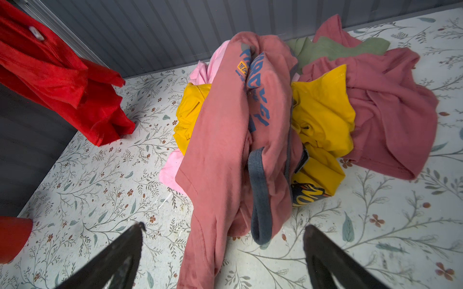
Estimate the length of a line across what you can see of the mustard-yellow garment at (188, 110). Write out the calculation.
True span ~ 13.9 cm
Edges: (176, 142), (199, 85)
Apparent span = sqrt((199 - 176)**2 + (142 - 85)**2) = 61 px
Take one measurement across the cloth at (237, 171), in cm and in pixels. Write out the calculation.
True span ~ 41.5 cm
Edges: (220, 268), (261, 36)
Apparent span = sqrt((261 - 220)**2 + (268 - 36)**2) = 236 px
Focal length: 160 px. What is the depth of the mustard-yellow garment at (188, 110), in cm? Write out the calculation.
Depth = focal length * true span / apparent span = 160 * 13.9 / 61 = 36.5 cm
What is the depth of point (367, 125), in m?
0.243
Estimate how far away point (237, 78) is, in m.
0.245
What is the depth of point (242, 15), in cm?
45.4
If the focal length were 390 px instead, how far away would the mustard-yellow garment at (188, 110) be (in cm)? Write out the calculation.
Depth = focal length * true span / apparent span = 390 * 13.9 / 61 = 88.9 cm
